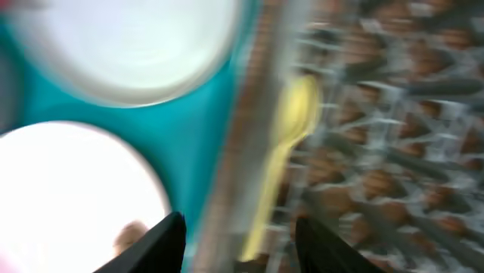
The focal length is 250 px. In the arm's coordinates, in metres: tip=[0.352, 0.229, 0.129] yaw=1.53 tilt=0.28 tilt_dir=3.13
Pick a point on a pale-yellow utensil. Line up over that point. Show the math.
Pale-yellow utensil: pixel (281, 152)
Spot straight below the gripper: (241, 153)
Gap right in the picture ≈ 0.031 m
Gap up in the picture ≈ 0.009 m
Picture right, in the arm's axes = (cos(yaw), sin(yaw)) = (cos(1.53), sin(1.53)) = (0.041, 0.999)
Picture up, in the arm's axes = (-sin(yaw), cos(yaw)) = (-0.999, 0.041)
Move = gap right × picture right + gap up × picture up = 0.031 × (0.041, 0.999) + 0.009 × (-0.999, 0.041) = (-0.008, 0.031) m
Goal = tip + move = (0.352, 0.229) + (-0.008, 0.031) = (0.344, 0.260) m
Distance to move = √((-0.008)² + 0.031²) = 0.032 m
Lined up before moving (within 0.02 m)? 0.032 ≥ 0.02, so no
